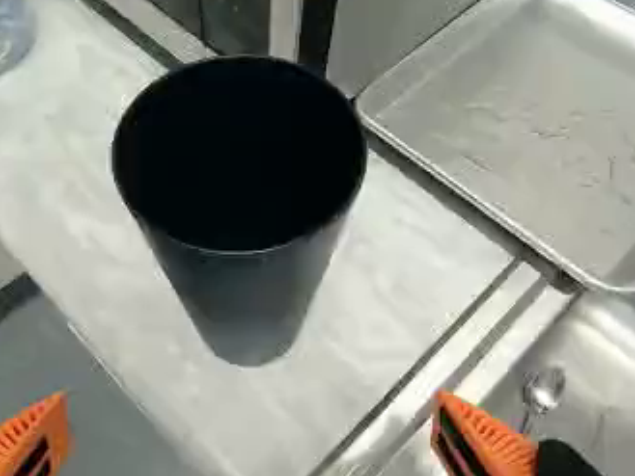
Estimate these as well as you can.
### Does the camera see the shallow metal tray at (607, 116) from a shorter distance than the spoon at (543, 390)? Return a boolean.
True

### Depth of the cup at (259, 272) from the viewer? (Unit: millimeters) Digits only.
155

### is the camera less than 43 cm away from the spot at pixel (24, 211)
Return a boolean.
True

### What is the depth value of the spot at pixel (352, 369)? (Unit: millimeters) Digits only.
296

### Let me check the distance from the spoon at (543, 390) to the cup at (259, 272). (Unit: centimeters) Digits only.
45.9

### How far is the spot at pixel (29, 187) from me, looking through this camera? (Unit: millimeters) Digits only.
341

